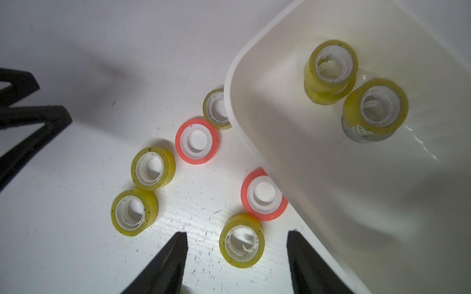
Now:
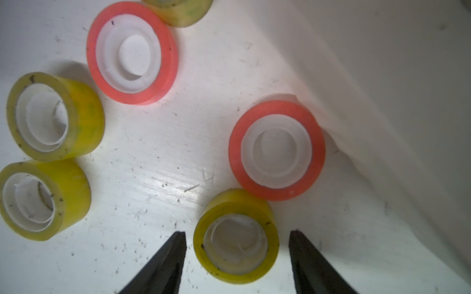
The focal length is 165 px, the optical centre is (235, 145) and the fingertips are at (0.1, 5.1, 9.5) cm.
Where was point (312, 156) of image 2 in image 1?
[282, 198]
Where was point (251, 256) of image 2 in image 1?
[249, 252]
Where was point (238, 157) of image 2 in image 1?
[245, 196]
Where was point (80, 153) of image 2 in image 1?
[159, 187]
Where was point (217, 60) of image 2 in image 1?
[238, 146]
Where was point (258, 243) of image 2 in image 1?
[253, 244]
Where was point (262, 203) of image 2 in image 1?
[256, 221]
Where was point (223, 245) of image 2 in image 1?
[234, 245]
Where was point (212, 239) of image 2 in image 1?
[228, 241]
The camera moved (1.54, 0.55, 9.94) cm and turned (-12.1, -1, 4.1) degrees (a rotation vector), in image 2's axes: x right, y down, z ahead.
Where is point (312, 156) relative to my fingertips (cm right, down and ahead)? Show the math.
Same point in image 1: (282, 198)
Lens distortion: small
Without the rotation = (282, 198) rotated by (12.1, 1, -4.1) degrees = (285, 158)
Shift in x = 285 - 312 = -27 px
Pixels from centre = 285 - 235 = 50 px
Depth = (focal length * move right - pixels from centre * move ahead) / shift = (165 * 1.54 - 50 * 9.94) / (-27) = (254.1 - 497) / (-27) = -242.9 / (-27) = 9.0 cm
Right of the camera = (x - centre x) * depth / focal length = (312 - 235) * 9.0 / 165 = 4.2 cm
Down from the camera = (y - centre y) * depth / focal length = (156 - 145) * 9.0 / 165 = 0.6 cm
Offset = (right, down, depth) - fingertips = (4.2, 0.6, 9.0) - (0.1, 5.1, 9.5) = (4.1, -4.5, -0.5) cm
Would closing now pinch that exact spot? no
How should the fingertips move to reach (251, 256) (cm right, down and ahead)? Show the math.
Same point in image 1: (249, 252)
Lens distortion: small, but non-square pixels can throw off triangulation
Depth by eye ~ 9.9 cm
Right of the camera ~ 0.9 cm
Down from the camera ~ 6.2 cm
Offset = (right, down, depth) - fingertips = (0.9, 6.2, 9.9) - (0.1, 5.1, 9.5) = (0.8, 1.1, 0.4) cm
Would closing now pinch that exact spot? maybe
